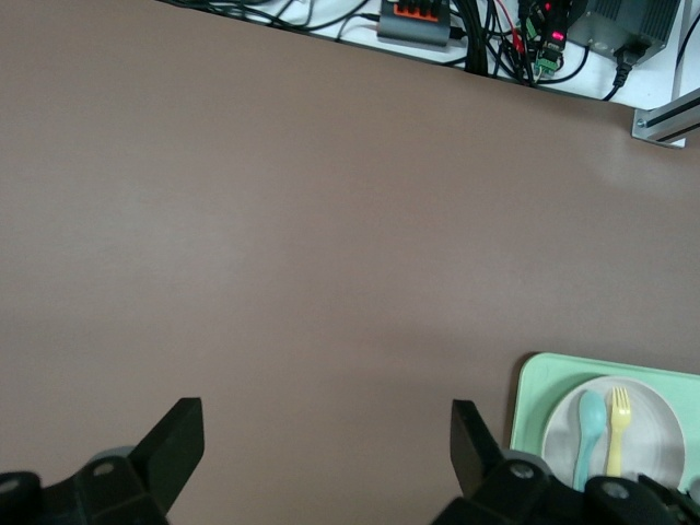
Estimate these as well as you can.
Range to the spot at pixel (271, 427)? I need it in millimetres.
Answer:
roughly 521 millimetres
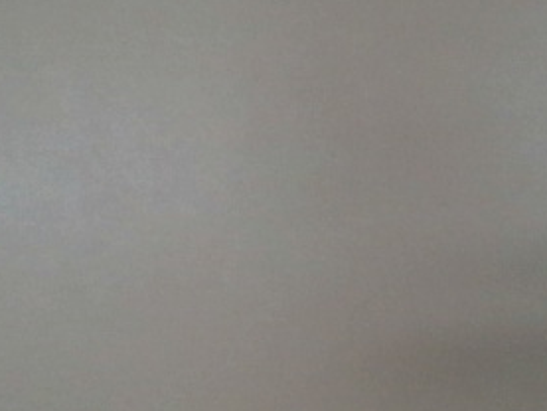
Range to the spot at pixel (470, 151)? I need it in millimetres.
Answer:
roughly 632 millimetres
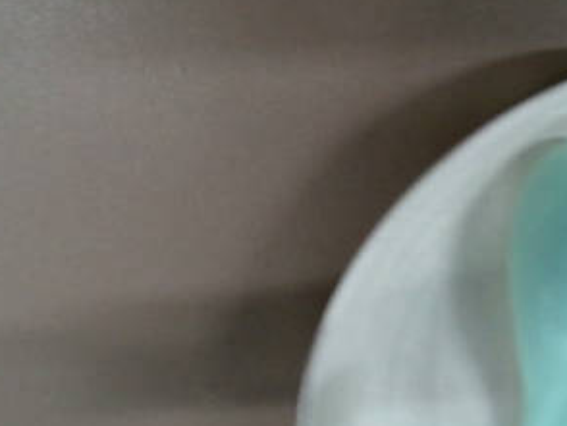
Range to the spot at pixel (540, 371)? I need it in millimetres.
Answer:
roughly 190 millimetres
